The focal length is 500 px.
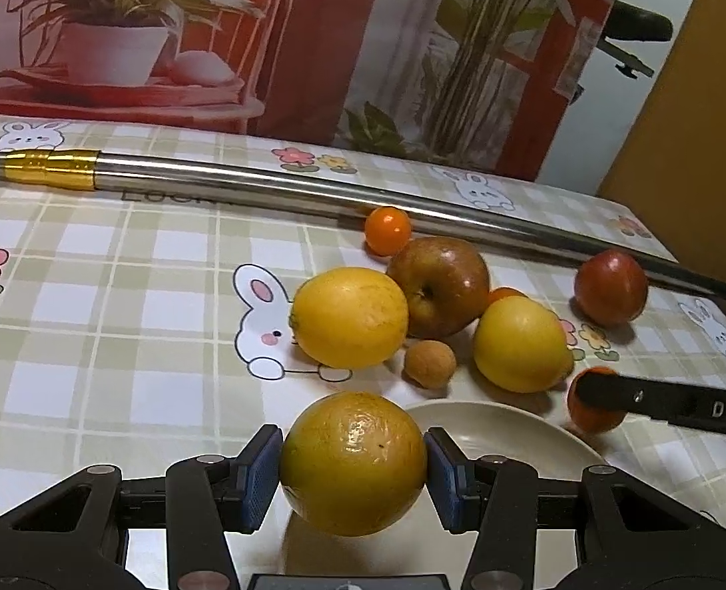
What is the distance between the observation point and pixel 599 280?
0.368m

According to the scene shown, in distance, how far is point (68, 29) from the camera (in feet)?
1.565

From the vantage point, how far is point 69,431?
7.54 inches

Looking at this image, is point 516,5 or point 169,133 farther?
point 516,5

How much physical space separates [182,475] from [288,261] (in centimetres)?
24.8

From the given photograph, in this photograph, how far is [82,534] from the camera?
0.064m

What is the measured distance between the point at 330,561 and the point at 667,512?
14.5 cm

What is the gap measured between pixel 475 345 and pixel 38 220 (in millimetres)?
301

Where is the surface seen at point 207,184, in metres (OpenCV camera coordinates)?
(-0.113, -0.082, 0.347)

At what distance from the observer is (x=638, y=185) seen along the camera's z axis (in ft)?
2.212

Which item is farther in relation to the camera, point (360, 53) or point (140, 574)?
point (360, 53)

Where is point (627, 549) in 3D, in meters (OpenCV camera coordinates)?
(0.042, 0.039, 0.062)

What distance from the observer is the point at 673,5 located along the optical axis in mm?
934

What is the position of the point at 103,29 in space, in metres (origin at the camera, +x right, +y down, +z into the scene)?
(-0.320, -0.338, 0.496)

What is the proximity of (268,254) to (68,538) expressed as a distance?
0.280 metres

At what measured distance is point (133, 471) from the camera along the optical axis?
7.47 inches

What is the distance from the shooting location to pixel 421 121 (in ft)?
2.412

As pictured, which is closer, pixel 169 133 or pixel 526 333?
pixel 526 333

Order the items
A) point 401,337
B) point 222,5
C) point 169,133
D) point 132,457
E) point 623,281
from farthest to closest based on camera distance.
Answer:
point 222,5 > point 169,133 > point 623,281 > point 401,337 > point 132,457

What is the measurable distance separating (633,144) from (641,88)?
0.488m

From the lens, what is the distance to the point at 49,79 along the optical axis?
1.675 ft

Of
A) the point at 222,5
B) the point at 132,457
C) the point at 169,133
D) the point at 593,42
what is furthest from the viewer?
the point at 593,42

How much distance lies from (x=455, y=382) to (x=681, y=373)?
251 millimetres
